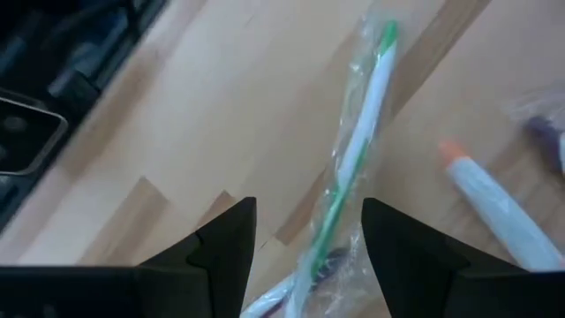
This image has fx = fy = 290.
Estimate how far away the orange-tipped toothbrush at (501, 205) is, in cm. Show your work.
Physical size ~ 1.5 cm
Opposite edges: (483, 221), (512, 197)
Apparent size = sqrt((512 - 483)**2 + (221 - 197)**2) = 38 px
Distance = focal length * physical size / apparent size = 290 * 1.5 / 38 = 11.4 cm
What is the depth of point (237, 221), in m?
0.083
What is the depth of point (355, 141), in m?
0.135
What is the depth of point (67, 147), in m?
0.174
